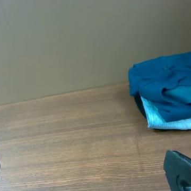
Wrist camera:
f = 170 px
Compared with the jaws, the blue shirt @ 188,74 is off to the right.
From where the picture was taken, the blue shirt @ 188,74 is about 0.382 metres away.
